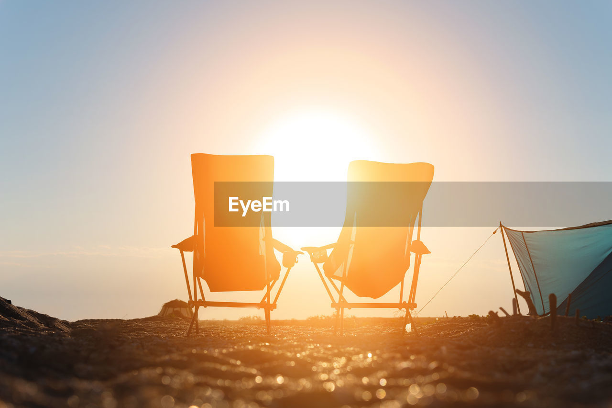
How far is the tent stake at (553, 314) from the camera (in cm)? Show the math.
Edges: (552, 293), (554, 331)
Physical span ~ 23.2 cm
Apparent span = sqrt((554 - 552)**2 + (331 - 293)**2) = 38 px
Focal length ~ 420 px
Distance = focal length * physical span / apparent span = 420 * 23.2 / 38 = 256.4 cm
